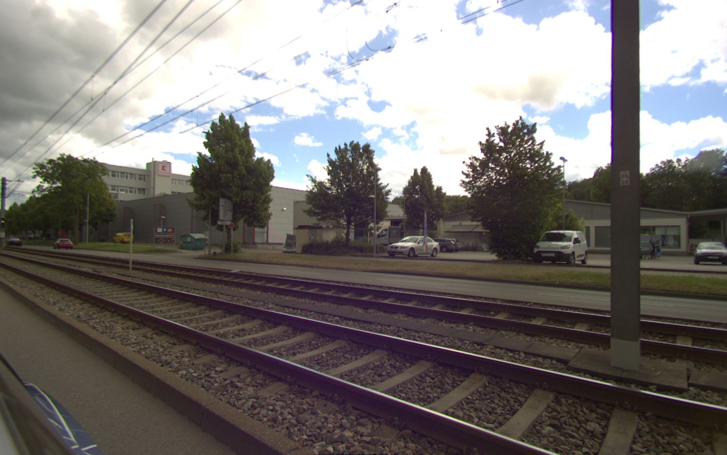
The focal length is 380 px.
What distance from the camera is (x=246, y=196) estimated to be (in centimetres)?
3099

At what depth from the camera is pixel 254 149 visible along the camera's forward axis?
33.4m

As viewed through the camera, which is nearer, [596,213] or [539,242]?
[539,242]

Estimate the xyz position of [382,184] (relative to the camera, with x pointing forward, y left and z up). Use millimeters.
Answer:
(28985, -1908, 3152)

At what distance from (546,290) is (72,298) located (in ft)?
41.9

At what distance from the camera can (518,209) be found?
67.2ft

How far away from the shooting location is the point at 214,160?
32999 millimetres

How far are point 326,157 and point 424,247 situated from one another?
11.5 m

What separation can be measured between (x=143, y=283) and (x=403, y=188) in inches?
1473

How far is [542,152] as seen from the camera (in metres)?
21.1

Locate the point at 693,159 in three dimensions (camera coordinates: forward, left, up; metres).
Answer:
(73.62, -65.51, 12.68)

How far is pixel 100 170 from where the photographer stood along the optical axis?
209 feet

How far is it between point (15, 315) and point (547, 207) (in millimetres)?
22178

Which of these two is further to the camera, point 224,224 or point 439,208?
point 439,208

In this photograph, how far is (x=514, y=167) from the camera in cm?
1957

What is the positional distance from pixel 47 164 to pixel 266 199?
4938 cm

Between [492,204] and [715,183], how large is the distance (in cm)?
8243

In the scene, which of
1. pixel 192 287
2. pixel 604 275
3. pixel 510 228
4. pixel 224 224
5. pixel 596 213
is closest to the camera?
pixel 192 287

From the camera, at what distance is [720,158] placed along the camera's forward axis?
75.9m

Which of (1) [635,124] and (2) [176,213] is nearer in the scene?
(1) [635,124]

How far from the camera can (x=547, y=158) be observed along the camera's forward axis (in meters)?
21.4

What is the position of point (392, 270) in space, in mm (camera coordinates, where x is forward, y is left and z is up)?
(18660, -1685, -2115)

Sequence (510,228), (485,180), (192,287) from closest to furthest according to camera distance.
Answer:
1. (192,287)
2. (510,228)
3. (485,180)
